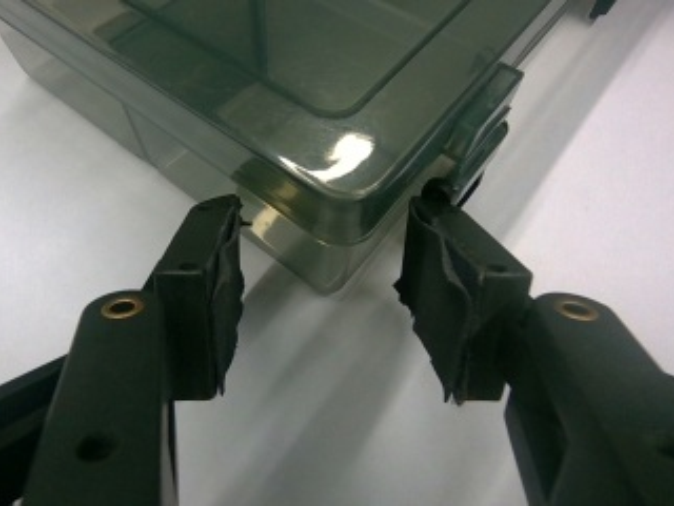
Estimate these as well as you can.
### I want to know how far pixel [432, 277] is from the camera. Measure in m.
0.08 meters.

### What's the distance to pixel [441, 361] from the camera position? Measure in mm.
80 millimeters.

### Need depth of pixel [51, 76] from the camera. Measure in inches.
4 inches.

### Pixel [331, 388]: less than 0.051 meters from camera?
No.

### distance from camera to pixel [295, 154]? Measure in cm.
7 centimeters.

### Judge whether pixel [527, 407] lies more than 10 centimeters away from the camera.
No.

